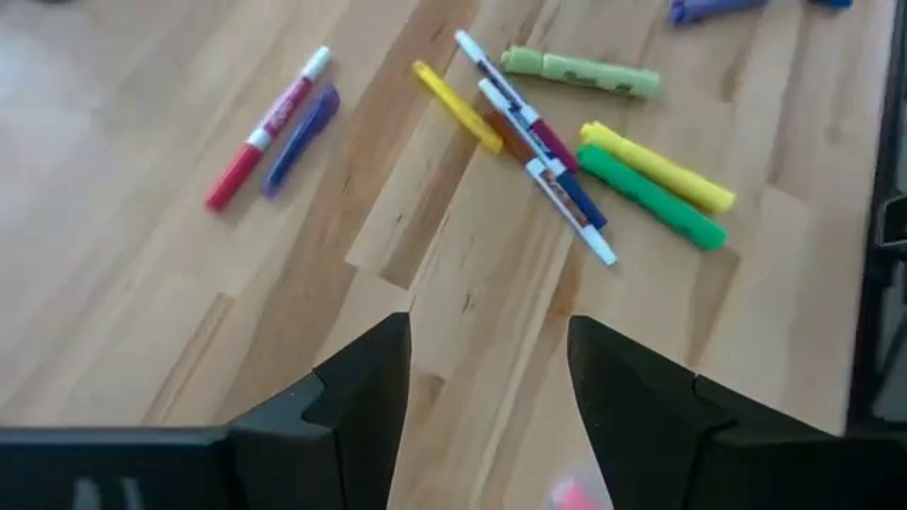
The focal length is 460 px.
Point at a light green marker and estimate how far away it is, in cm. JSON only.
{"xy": [634, 82], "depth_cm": 34.8}
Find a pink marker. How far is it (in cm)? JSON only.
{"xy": [275, 121], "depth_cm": 29.2}
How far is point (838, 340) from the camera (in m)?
0.338
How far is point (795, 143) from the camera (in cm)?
38.0
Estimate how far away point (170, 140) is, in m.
0.285
